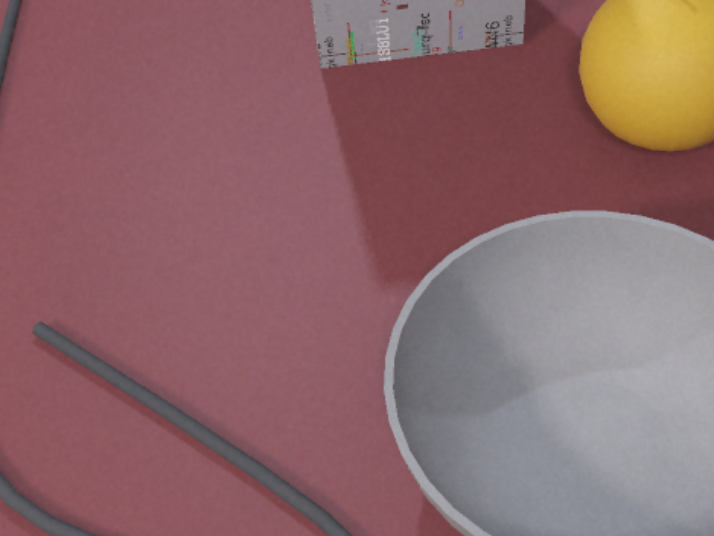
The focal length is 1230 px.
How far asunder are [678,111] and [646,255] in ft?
0.237

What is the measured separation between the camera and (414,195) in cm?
52.4

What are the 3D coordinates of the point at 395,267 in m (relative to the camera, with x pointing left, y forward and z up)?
(-0.015, 0.500, 0.000)

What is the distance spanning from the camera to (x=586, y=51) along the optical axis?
1.668 ft

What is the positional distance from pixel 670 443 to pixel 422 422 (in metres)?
0.090

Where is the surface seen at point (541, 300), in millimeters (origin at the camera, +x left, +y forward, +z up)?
(-69, 460, -12)

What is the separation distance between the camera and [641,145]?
51.4cm

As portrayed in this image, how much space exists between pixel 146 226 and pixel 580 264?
0.606 ft

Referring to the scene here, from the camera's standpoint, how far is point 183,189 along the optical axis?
53.5 cm

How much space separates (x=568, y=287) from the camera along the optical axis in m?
0.460

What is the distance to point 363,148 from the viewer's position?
544mm

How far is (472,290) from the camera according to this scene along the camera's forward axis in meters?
0.449

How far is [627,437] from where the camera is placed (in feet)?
1.440

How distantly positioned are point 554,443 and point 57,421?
0.184 m

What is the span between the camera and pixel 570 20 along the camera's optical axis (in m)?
0.590

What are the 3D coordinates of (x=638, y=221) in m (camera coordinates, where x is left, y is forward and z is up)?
(-0.102, 0.443, 0.017)

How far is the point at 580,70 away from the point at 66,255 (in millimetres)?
229
